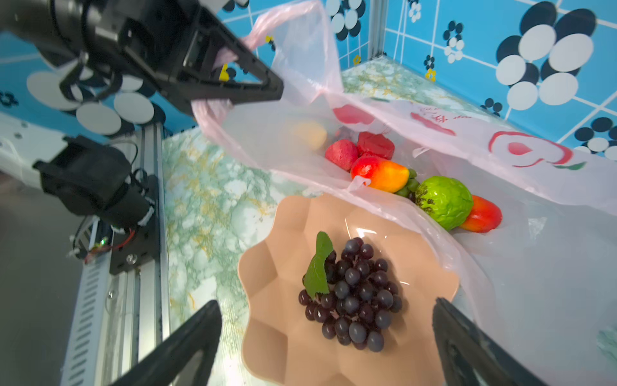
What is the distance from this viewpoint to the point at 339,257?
1.027 feet

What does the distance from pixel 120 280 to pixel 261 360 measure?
0.284 m

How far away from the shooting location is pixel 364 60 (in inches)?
31.15

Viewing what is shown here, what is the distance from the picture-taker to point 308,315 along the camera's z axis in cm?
26.0

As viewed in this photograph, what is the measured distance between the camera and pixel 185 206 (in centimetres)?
41.5

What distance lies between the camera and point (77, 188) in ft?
0.949

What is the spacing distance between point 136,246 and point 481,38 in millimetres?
795

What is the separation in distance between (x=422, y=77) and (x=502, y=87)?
0.655 feet

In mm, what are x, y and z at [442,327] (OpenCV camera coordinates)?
(46, 52, 85)

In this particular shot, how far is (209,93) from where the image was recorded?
18.1 cm

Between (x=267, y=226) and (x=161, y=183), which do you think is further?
(x=161, y=183)

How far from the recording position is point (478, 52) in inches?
19.88

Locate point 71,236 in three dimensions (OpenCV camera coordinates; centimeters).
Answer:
(-45.9, 8.3, 38.9)

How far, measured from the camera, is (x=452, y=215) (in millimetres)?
270

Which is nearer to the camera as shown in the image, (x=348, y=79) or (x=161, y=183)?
(x=161, y=183)

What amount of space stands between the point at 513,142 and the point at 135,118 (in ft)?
2.576

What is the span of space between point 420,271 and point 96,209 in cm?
46.8

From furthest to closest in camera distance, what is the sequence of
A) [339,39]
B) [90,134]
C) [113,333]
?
[339,39]
[90,134]
[113,333]

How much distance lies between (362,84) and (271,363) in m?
0.624

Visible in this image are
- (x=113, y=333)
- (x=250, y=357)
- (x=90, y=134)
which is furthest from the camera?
(x=90, y=134)

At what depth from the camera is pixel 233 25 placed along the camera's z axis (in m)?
0.546

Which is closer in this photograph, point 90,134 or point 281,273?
point 281,273

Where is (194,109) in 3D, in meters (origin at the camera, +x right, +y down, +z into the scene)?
(-0.115, -0.064, 0.188)
